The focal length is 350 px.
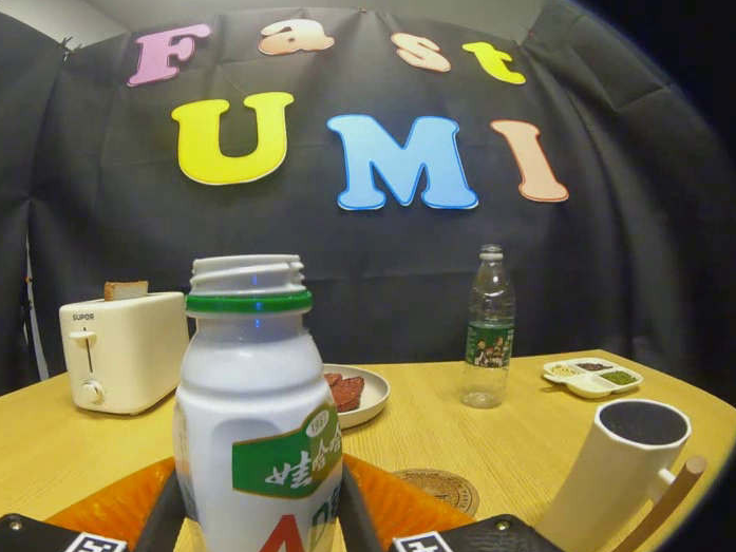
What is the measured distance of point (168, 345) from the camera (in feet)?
1.215

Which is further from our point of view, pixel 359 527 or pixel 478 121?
pixel 478 121

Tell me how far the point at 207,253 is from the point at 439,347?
0.564 m

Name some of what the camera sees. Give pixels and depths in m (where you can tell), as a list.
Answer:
- bottle (257, 438): 0.079 m
- coaster (438, 489)
- cup (621, 473)
- bench (2, 457): 0.129 m

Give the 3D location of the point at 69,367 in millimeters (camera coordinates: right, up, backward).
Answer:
(-343, -116, -279)

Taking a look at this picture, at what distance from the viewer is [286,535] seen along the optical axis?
78 millimetres

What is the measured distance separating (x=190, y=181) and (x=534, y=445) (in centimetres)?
83.6

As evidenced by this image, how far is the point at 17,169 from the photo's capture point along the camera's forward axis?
49.2 cm

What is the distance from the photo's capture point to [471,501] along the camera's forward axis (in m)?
0.176

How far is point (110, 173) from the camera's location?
0.637 metres

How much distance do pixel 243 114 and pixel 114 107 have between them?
15.31 inches

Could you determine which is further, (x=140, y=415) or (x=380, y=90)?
(x=380, y=90)

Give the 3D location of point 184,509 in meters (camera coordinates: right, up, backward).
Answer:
(-0.058, -0.093, -0.081)

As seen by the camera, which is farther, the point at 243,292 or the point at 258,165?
the point at 258,165

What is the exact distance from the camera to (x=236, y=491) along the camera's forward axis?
75mm

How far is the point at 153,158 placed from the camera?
2.278ft

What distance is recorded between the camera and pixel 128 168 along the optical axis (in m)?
0.666

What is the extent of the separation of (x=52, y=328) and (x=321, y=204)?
2.418ft
